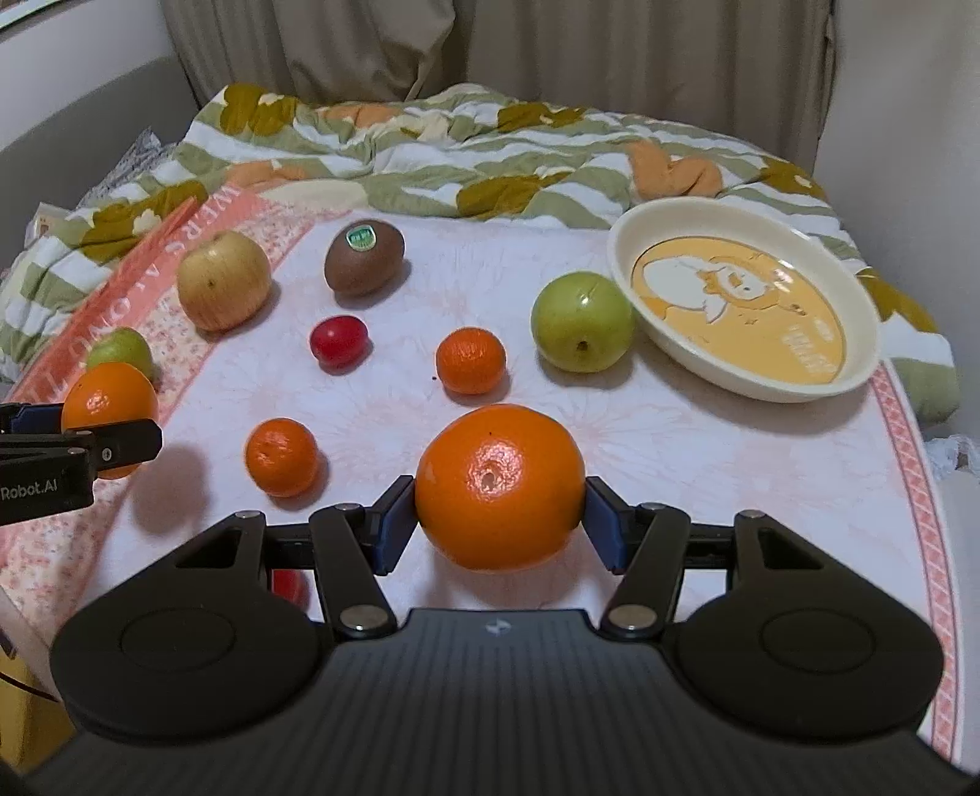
Comparing the small red fruit at pixel column 338, row 341 and the green apple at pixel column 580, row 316, the physically smaller object is the small red fruit.
The side of the image the green apple must move toward to reach the small red fruit at pixel column 338, row 341 is the left.
To place the plate at pixel column 729, row 288 at the green apple, the robot would have to move it horizontally to the left in the image.
